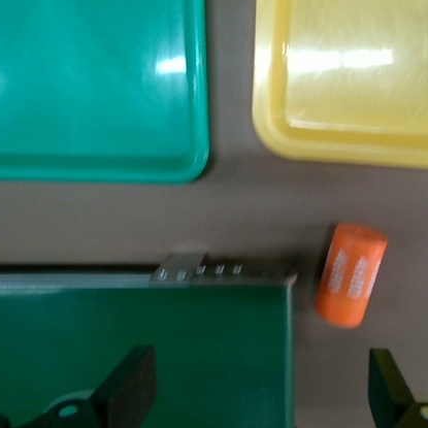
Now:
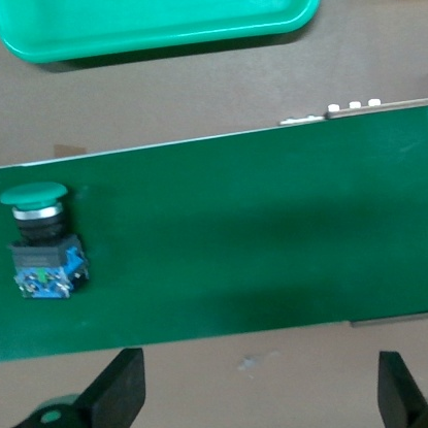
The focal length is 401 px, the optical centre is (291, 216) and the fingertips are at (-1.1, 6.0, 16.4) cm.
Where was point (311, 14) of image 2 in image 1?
[201, 170]
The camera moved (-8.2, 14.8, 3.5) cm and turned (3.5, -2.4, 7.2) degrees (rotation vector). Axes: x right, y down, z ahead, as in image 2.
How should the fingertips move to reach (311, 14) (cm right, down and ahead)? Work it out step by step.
In image 1: (201, 170)
Lens distortion: small
Without the rotation = (201, 170) rotated by (-3.5, 2.4, -7.2) degrees = (215, 205)
Shift in y = 205 - 14 = 191 px
Pixels from centre = 205 - 216 = -11 px
Depth = (focal length · move down - pixels from centre · move ahead) / shift = (401 · 14.8 - (-11) · 3.5) / 191 = (5934.8 - (-38.5)) / 191 = 5973.3 / 191 = 31.3 cm
Right of the camera = (x - centre x) · depth / focal length = (311 - 291) · 31.3 / 401 = 1.6 cm
Down from the camera = (y - centre y) · depth / focal length = (14 - 216) · 31.3 / 401 = -15.8 cm
Offset = (right, down, depth) - fingertips = (1.6, -15.8, 31.3) - (-1.1, 6.0, 16.4) = (2.7, -21.8, 14.9) cm
Is that point where the fingertips would close? no
